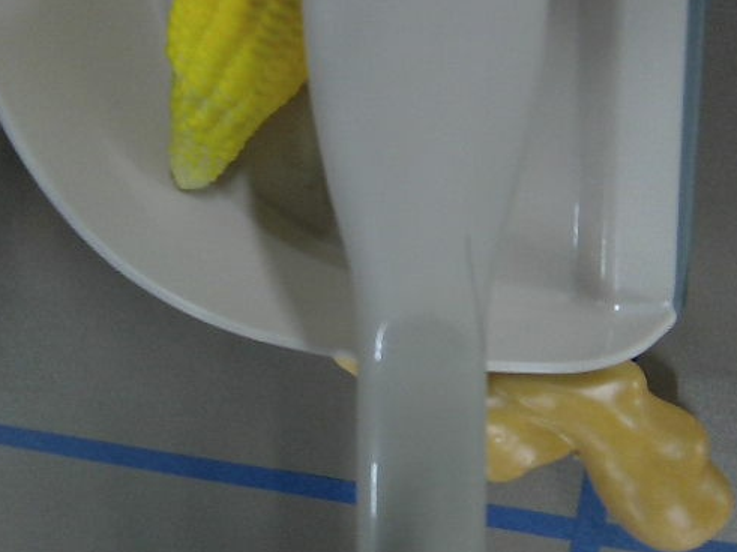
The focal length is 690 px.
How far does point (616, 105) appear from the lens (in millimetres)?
203

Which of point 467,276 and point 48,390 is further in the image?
point 48,390

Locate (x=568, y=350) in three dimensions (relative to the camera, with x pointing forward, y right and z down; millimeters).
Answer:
(203, 58, 21)

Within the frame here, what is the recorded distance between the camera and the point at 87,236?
17.3 centimetres

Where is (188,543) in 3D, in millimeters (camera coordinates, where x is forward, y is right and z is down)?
(292, -75, 112)

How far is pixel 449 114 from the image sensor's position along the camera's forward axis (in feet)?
0.344

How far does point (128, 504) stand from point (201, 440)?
5.0cm

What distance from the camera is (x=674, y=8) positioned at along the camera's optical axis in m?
0.192

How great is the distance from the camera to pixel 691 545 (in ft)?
0.721

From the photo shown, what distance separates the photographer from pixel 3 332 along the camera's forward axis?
0.274 metres

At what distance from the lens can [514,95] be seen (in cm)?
11.2

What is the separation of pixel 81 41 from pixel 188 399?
138mm

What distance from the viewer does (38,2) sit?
18.0 centimetres

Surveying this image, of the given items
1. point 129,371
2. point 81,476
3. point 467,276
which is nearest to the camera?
point 467,276

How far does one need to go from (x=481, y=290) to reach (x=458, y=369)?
0.043 ft

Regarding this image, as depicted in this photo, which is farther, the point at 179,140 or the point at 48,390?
the point at 48,390

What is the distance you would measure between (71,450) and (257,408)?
8.7 cm

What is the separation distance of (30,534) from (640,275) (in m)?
0.275

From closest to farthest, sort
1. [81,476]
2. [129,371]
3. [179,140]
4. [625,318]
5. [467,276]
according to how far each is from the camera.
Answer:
1. [467,276]
2. [179,140]
3. [625,318]
4. [129,371]
5. [81,476]

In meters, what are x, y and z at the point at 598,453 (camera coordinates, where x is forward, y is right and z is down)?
(0.217, 0.070, 0.055)

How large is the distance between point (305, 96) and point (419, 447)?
135 millimetres

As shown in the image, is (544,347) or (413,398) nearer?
(413,398)

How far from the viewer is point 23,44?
0.573ft
